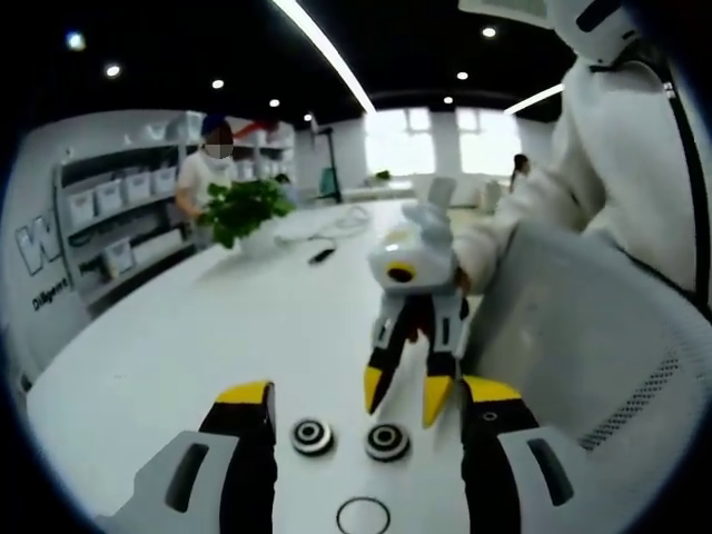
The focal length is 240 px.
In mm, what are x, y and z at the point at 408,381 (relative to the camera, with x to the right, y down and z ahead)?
(54, 129, 256)

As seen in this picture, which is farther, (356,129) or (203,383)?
(356,129)

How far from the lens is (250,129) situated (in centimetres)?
317.5

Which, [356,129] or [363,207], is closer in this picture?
[363,207]

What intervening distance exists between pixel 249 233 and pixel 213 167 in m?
1.015

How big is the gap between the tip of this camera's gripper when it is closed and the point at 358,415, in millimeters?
139

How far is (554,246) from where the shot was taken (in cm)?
17.8

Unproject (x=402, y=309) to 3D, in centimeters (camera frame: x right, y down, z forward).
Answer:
(4.0, 3.9, 24.0)

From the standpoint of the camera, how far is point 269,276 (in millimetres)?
616

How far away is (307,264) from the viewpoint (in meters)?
0.671

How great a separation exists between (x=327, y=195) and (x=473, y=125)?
4.233 metres

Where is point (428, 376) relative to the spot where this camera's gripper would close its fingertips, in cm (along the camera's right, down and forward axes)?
(5.4, 3.2, 7.2)

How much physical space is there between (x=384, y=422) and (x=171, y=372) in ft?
1.145

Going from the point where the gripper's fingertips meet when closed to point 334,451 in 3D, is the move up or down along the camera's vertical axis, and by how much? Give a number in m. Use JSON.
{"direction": "down", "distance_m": 0.113}

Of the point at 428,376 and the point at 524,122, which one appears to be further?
the point at 524,122

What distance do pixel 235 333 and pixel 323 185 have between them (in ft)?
6.169

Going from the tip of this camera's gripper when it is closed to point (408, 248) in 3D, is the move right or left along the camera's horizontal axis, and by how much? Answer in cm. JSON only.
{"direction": "right", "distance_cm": 3.4}

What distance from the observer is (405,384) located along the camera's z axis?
25.2 centimetres

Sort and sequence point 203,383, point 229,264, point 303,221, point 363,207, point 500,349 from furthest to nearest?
point 363,207
point 303,221
point 229,264
point 203,383
point 500,349

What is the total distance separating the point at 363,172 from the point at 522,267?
5.182m

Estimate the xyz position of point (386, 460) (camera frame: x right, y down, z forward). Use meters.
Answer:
(0.021, 0.166, 0.161)

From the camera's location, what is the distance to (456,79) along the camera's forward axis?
10.051 ft

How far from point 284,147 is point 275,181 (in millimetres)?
3751

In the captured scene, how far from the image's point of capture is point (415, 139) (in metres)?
4.472

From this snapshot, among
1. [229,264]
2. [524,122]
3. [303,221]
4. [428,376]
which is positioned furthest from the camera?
[524,122]

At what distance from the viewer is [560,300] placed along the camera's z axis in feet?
0.533

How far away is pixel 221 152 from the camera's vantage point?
1258 mm
